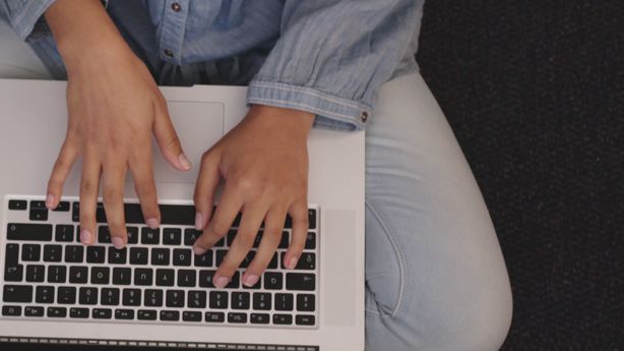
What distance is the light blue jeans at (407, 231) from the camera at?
100 centimeters
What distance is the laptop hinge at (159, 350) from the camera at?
98 centimeters
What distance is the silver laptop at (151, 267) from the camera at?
99 centimeters
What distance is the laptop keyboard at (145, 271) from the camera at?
99 centimeters
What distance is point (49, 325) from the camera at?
98 centimeters
